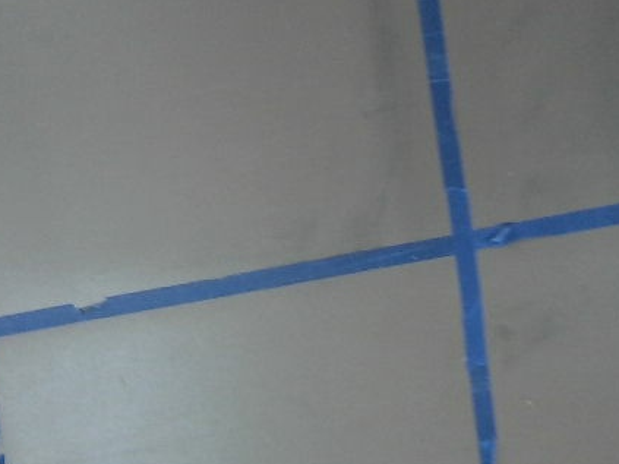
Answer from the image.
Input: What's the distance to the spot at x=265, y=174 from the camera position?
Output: Approximately 12.7 in
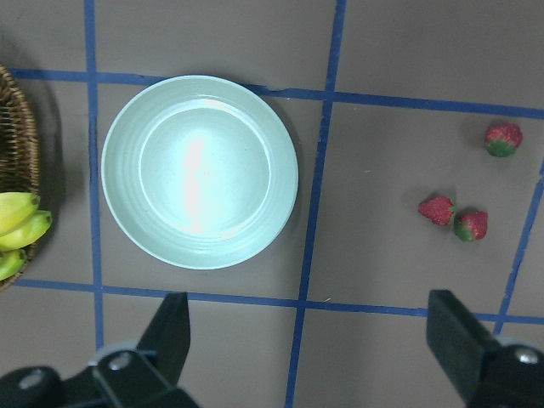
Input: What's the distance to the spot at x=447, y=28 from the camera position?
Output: Approximately 15.0 in
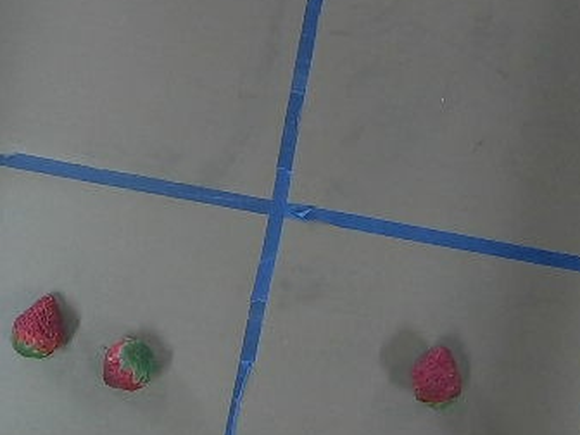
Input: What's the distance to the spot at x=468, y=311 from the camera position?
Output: Approximately 21.4 in
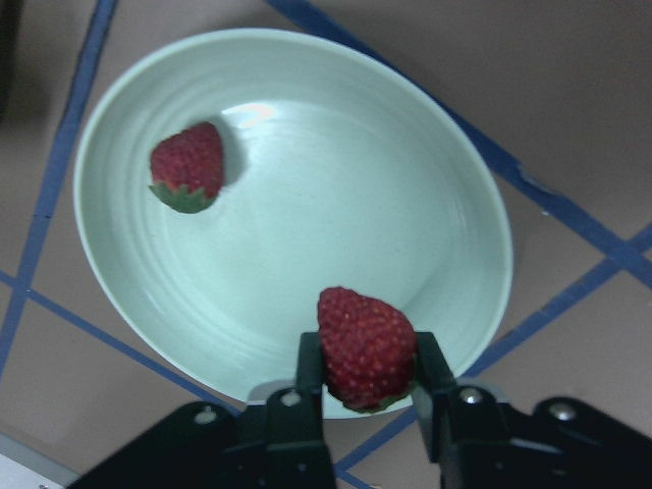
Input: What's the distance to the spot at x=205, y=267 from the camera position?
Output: Approximately 9.8 in
